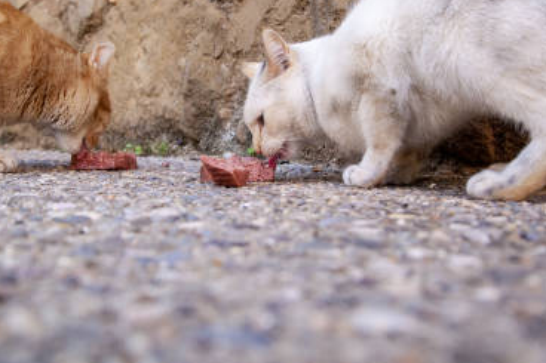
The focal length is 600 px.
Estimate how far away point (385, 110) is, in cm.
55.4
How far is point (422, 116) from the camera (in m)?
0.554
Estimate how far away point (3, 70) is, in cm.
69.1
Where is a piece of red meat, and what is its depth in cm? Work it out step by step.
Location: (235, 171)
Opposite edges: (199, 171), (273, 171)
Apparent span = 273 - 199 = 74 px
True span ≈ 7.0 cm
Distance from the camera = focal length * true span / apparent span = 600 * 7.0 / 74 = 56.8 cm
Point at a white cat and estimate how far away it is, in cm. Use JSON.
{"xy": [484, 33], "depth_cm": 46.6}
